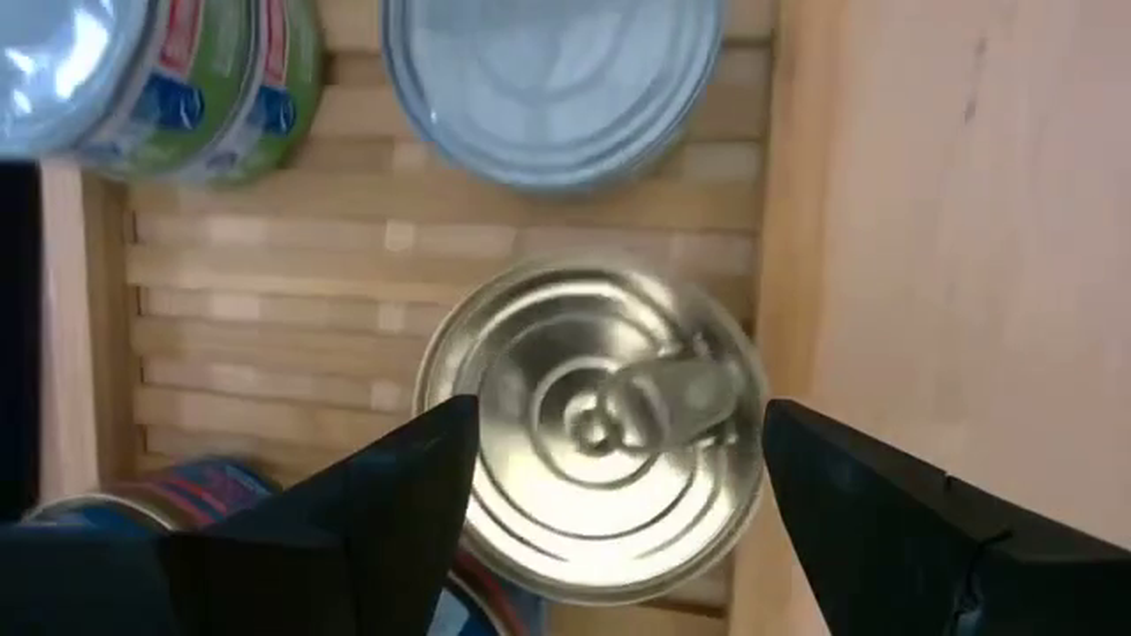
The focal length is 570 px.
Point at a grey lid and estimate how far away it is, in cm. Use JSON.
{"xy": [603, 520], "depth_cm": 12.5}
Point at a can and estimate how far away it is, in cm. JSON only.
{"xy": [548, 87], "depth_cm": 12.7}
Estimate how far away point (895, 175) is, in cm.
15.4
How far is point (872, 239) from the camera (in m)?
0.16
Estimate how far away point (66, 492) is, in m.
0.20
